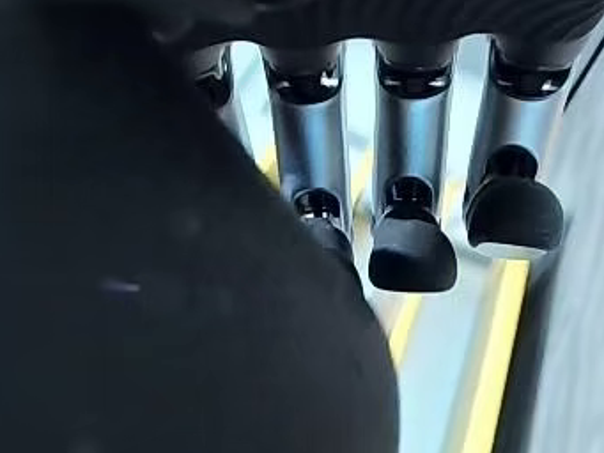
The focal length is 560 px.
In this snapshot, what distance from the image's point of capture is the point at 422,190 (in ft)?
0.467

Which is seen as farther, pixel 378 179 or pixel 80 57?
pixel 378 179

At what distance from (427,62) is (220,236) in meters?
0.075

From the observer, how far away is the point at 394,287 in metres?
0.140

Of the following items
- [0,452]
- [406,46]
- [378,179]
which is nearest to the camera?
[0,452]

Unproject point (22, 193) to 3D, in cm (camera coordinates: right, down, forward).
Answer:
(-2.5, -0.3, 5.6)

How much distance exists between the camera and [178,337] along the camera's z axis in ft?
0.190

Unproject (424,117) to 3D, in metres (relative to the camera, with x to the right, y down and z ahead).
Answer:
(0.029, -0.025, 0.131)

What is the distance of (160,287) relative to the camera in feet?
0.192

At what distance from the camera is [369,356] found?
0.073m

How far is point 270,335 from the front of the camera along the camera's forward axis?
2.47 inches

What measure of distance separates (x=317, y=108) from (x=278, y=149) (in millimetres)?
15

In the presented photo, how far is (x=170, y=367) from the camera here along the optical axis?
2.24 inches

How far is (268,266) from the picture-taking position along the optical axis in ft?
0.215

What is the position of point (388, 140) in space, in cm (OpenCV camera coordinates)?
(2.1, -2.0, 13.7)

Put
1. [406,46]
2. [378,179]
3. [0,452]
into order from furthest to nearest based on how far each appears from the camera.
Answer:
[378,179] → [406,46] → [0,452]

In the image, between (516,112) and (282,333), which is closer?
(282,333)

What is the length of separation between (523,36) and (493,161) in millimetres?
47

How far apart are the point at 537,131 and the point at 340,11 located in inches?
2.49

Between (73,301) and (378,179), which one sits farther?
(378,179)

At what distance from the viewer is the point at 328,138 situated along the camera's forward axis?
14.0 centimetres

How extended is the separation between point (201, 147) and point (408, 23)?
0.035 meters

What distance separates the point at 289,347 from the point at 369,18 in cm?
4.6
